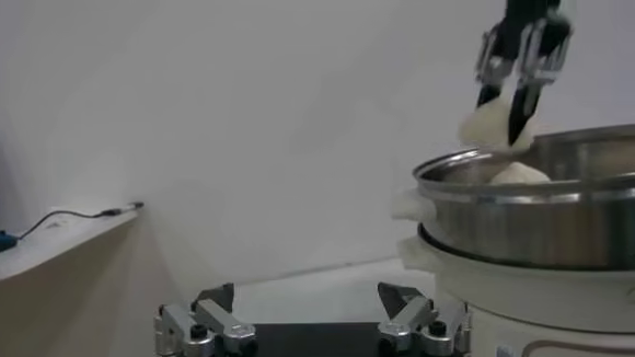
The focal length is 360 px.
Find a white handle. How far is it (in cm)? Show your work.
Position in the image: (412, 207)
Opposite edges: (392, 205), (434, 205)
Size in pixels = 434 − 392 = 42 px
Actual size ≈ 4.5 cm
Distance from the camera = focal length × actual size ÷ size in pixels = 360 × 4.5 ÷ 42 = 38.6 cm
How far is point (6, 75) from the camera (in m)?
0.740
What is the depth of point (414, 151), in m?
0.713
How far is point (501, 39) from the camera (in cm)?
40.6
